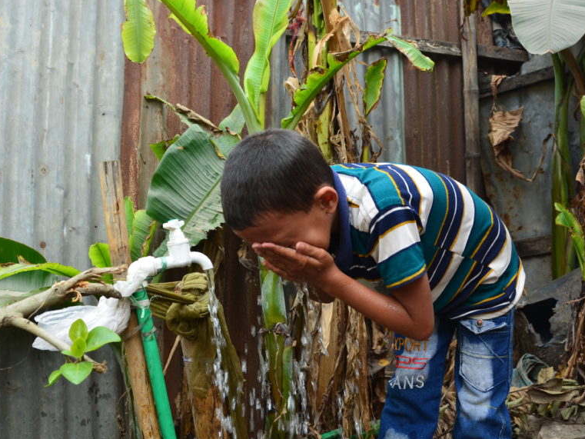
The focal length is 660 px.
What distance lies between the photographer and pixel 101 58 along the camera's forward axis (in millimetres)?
3251

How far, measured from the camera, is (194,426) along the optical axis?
2805mm

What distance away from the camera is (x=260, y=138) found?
65.9 inches

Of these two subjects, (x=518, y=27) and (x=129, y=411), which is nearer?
(x=129, y=411)

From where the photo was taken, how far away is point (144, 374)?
2365 millimetres

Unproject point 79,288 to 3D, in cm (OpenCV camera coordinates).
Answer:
(-72, 23, 222)

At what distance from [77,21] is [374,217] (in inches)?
89.3

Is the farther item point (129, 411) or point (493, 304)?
point (129, 411)

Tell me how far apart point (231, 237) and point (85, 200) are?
73cm

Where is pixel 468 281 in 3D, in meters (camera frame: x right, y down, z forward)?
(0.52, 0.18, 1.97)

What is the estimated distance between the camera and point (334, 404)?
2856 millimetres

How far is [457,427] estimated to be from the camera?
2.10 m

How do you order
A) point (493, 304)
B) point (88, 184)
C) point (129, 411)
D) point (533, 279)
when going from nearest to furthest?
point (493, 304), point (129, 411), point (88, 184), point (533, 279)

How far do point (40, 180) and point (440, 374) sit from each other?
79.3 inches

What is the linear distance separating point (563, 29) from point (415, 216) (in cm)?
191

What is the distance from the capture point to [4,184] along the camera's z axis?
2.99 m

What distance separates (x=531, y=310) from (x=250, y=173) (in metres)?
2.91

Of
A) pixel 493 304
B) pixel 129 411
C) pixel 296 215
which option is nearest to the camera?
pixel 296 215

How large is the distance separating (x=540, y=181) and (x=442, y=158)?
0.68 metres

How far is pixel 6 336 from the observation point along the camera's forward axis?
2886 mm

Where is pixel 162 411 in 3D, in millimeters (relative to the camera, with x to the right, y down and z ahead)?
(-456, 674, 2318)

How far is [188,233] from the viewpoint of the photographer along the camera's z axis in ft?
9.58

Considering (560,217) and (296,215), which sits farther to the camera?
(560,217)
